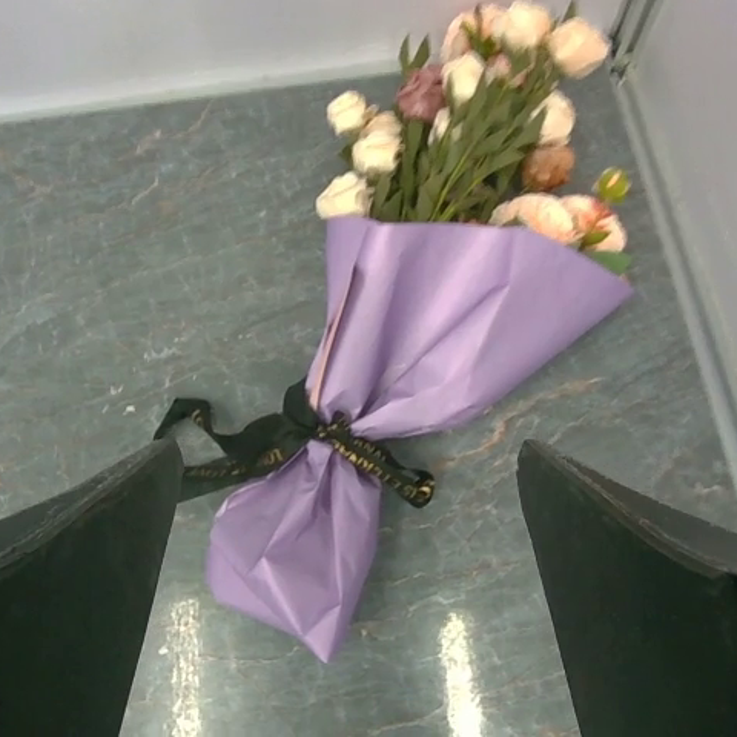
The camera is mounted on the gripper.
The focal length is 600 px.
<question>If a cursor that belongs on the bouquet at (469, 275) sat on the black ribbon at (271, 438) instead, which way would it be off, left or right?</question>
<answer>left</answer>
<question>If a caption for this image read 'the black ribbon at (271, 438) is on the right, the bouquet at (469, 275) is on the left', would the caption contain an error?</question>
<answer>yes</answer>
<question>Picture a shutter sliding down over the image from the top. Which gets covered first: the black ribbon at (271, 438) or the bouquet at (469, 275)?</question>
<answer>the bouquet</answer>
